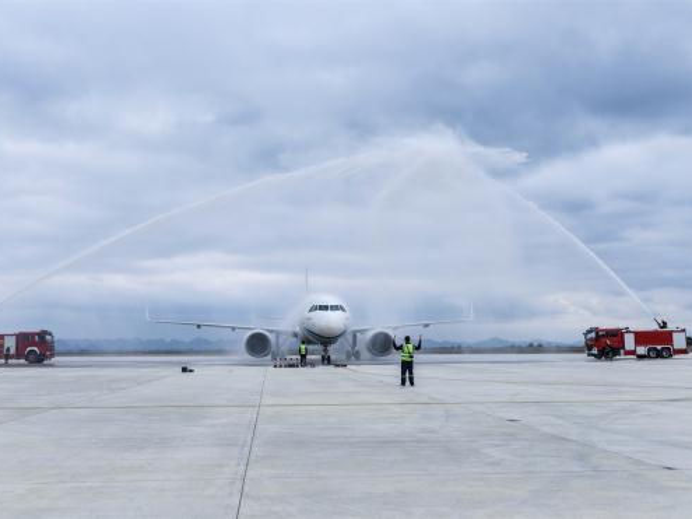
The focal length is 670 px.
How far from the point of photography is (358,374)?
3239cm

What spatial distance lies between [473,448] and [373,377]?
19.3 meters

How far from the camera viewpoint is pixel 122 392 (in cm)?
2210

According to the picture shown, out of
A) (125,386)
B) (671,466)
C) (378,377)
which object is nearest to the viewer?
(671,466)

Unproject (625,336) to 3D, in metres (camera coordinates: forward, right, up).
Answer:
(50.86, 20.84, -5.74)

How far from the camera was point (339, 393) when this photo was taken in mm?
21068

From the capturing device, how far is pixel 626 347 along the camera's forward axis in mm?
50797

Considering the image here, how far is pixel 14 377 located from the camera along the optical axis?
103ft

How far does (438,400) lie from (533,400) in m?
2.57

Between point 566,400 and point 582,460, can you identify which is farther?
point 566,400

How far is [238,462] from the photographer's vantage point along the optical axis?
384 inches

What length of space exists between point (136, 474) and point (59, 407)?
32.0 feet

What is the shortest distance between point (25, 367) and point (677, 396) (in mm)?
38714

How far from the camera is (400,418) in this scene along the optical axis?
14725 millimetres

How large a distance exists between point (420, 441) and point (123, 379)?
20605 millimetres

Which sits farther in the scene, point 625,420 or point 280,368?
point 280,368

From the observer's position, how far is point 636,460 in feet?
31.9

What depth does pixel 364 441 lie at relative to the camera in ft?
38.3

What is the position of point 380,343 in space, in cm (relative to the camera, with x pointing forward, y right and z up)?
(4615, 239, -576)

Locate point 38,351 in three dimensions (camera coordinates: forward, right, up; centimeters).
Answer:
(4757, -2215, -665)

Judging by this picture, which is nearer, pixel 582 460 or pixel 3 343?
pixel 582 460

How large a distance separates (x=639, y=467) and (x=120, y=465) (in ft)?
23.7

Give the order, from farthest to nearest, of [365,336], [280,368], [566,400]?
[365,336], [280,368], [566,400]
